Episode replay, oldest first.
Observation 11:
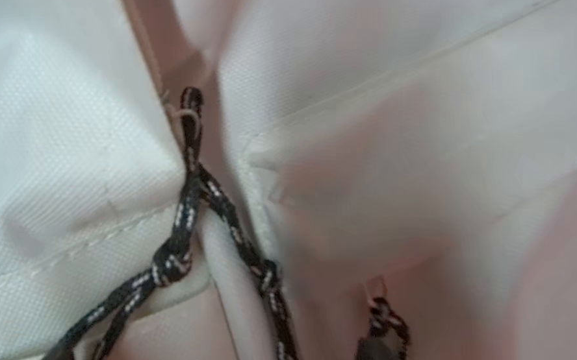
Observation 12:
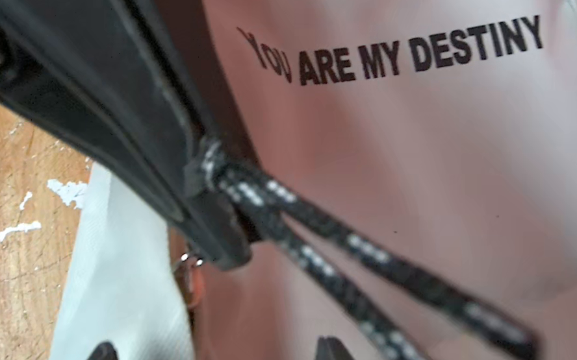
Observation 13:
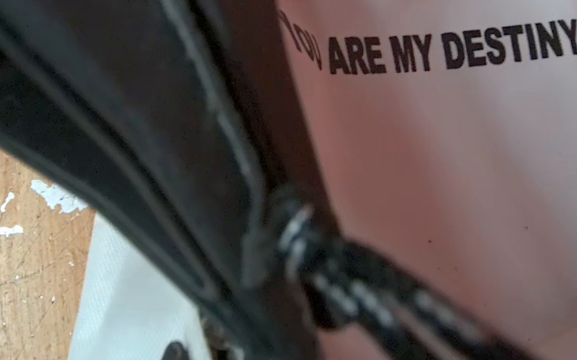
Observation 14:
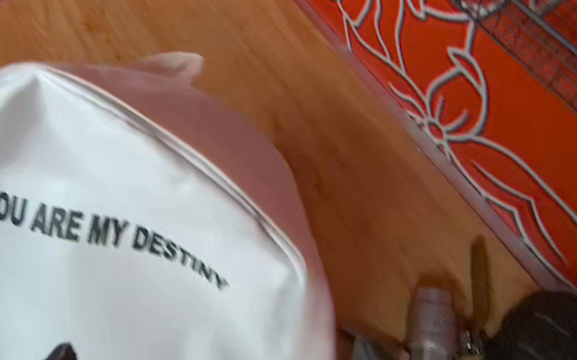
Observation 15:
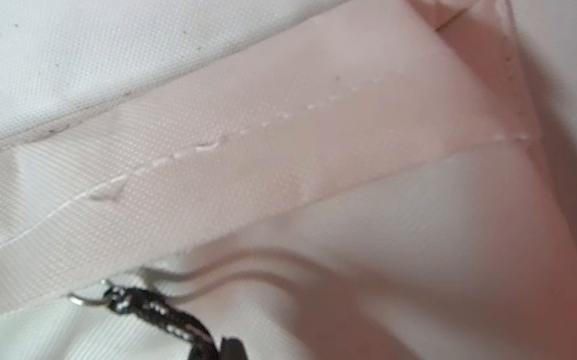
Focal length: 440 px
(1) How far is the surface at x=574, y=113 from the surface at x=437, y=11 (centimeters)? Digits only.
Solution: 3.5
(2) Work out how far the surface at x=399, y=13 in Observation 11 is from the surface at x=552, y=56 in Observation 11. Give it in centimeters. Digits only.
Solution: 4.8
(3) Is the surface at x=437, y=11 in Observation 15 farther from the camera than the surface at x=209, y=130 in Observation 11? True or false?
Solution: false
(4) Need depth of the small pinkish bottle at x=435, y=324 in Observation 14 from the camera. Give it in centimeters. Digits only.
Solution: 44.3
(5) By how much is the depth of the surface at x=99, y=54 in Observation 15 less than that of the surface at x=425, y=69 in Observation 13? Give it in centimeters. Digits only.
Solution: 11.7
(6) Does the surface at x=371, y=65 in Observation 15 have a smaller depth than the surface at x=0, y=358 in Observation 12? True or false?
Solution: true
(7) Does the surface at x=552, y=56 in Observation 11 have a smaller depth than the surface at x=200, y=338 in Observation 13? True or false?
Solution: false
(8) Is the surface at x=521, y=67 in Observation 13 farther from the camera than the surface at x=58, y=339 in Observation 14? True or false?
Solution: false
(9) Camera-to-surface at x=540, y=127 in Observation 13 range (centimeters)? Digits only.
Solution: 23.0
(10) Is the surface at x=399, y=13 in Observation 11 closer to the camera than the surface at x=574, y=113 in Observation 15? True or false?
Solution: false
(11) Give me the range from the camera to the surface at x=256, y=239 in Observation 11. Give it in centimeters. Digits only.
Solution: 13.1
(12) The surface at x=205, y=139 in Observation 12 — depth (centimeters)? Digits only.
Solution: 7.0
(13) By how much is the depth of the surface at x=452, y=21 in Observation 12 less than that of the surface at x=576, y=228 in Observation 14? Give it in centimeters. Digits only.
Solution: 26.5
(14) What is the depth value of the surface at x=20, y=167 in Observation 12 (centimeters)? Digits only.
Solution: 24.2
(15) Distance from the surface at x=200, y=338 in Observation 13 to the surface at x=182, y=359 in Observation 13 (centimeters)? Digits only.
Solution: 0.5
